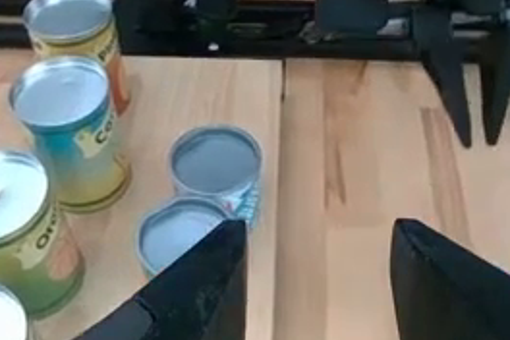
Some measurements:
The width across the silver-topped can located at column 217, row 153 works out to 3 inches.
